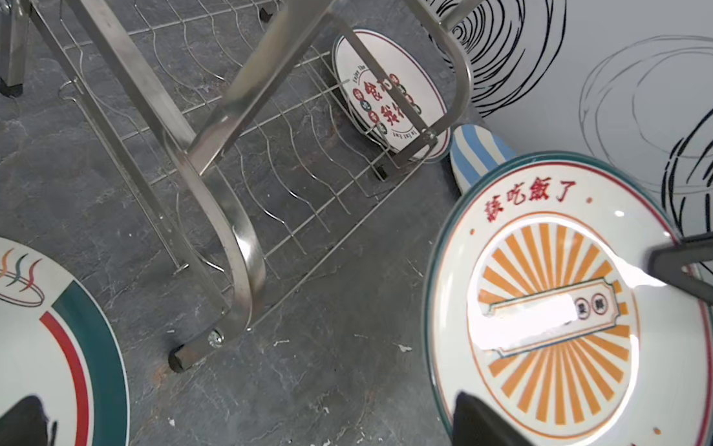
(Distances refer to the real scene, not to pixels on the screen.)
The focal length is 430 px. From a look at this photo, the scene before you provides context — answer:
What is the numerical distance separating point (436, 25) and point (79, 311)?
369 millimetres

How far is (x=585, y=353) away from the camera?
0.32 metres

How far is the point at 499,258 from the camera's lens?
11.71 inches

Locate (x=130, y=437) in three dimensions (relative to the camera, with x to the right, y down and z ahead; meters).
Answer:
(-0.139, 0.123, 0.258)

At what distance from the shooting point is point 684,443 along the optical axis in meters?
0.32

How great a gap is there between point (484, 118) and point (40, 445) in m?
0.82

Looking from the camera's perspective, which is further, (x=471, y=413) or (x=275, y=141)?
(x=275, y=141)

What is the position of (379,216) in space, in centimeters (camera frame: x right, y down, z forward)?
(2.0, -0.8, 49.4)

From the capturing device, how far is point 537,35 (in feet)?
2.43

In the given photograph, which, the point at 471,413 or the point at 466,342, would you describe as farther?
the point at 466,342

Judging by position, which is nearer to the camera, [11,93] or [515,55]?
[11,93]

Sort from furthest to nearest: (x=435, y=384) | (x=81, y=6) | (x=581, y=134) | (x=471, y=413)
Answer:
(x=581, y=134) > (x=435, y=384) > (x=81, y=6) > (x=471, y=413)

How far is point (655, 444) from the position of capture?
31.8 centimetres

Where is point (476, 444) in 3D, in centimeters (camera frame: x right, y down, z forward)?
(2.1, 3.9, 9.7)

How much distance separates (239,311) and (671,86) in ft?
2.26

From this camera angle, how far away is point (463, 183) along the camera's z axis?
622mm

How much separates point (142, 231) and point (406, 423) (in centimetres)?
26.8

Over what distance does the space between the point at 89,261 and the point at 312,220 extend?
21.0 centimetres

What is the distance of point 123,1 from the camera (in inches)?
14.51

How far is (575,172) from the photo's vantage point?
31.0 cm

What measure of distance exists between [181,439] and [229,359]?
0.06 metres

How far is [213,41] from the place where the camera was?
0.43 metres

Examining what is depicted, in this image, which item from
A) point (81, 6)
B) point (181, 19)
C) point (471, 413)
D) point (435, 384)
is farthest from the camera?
point (181, 19)
